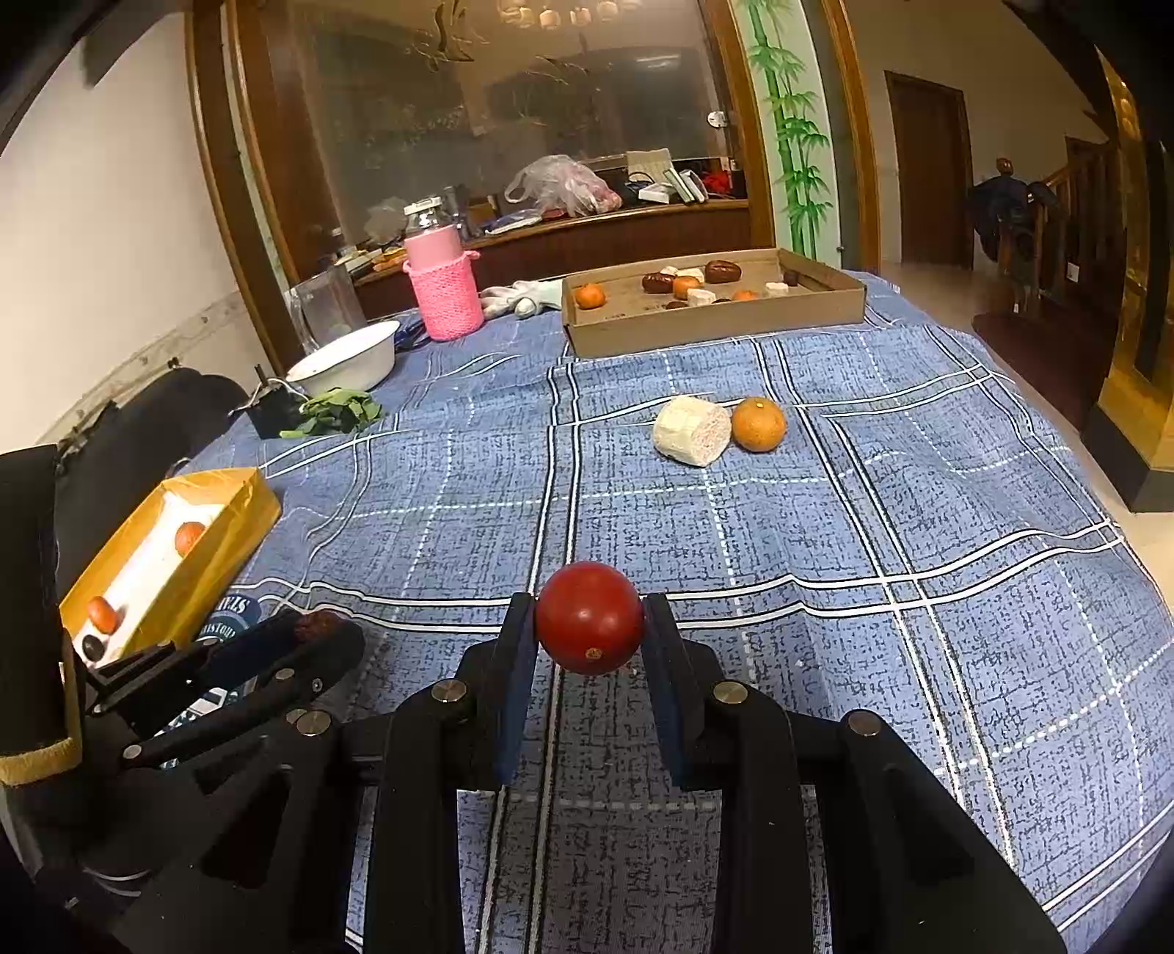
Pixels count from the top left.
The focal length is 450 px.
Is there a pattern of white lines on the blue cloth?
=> Yes, white lines cross the blue cloth.
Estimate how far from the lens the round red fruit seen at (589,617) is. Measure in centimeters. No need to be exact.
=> 10 cm
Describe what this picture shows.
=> A black gripper holds a round red fruit above a table with a blue checked cloth, with boxes of small food items, a white bowl and a pink bottle further back.
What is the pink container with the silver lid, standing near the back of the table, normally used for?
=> Holding drinks
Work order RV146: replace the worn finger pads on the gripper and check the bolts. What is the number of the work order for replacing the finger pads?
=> RV146
